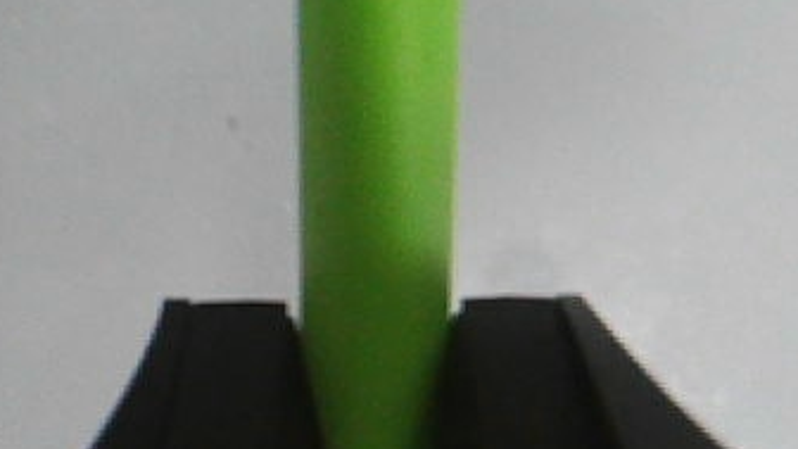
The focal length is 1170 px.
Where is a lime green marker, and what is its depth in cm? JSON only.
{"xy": [378, 176], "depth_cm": 9.6}
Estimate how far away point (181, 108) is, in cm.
18.9
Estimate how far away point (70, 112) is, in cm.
18.9
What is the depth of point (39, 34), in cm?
18.8
